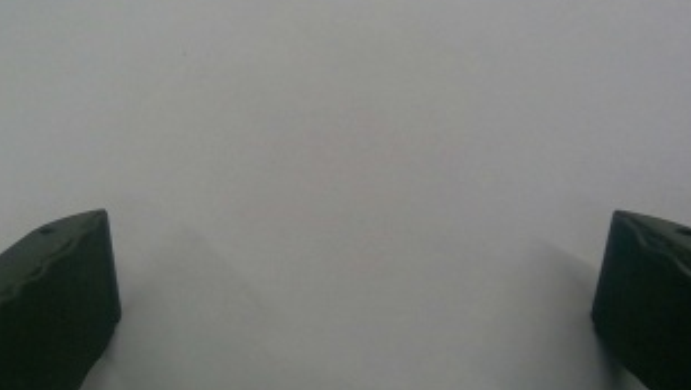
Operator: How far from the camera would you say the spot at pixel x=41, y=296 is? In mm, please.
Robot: 61 mm
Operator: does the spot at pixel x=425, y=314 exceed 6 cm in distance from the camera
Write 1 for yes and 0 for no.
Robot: 1
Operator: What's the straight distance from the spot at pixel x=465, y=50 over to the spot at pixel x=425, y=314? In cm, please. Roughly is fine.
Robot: 7 cm
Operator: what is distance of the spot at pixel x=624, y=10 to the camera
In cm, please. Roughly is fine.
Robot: 14 cm
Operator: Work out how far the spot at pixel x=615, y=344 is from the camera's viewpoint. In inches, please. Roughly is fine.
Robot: 3 in
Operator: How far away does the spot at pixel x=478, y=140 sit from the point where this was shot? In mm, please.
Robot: 115 mm
